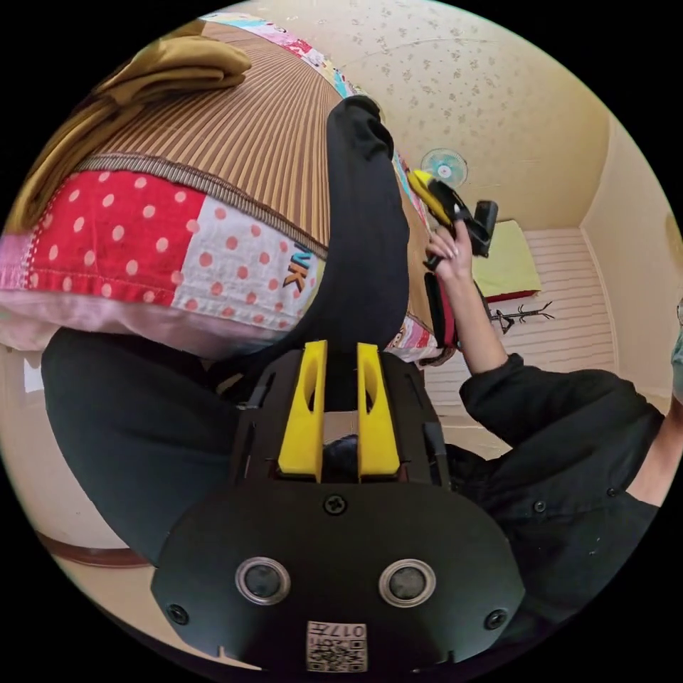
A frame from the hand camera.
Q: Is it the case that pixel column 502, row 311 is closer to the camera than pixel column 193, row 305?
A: no
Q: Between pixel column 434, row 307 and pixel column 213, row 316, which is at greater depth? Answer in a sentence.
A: Of pixel column 434, row 307 and pixel column 213, row 316, the one farther from the camera is pixel column 434, row 307.
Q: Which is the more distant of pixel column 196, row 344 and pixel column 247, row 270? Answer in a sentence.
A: Measured from the camera, the farther of pixel column 196, row 344 and pixel column 247, row 270 is pixel column 196, row 344.
